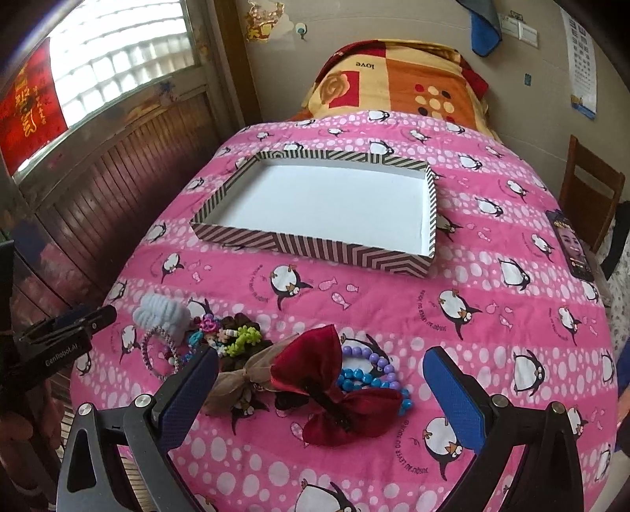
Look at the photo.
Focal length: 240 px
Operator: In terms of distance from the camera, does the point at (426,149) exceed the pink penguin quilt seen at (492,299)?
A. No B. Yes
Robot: B
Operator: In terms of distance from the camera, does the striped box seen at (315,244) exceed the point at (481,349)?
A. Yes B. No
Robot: A
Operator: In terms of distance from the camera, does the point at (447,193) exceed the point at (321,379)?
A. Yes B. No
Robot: A
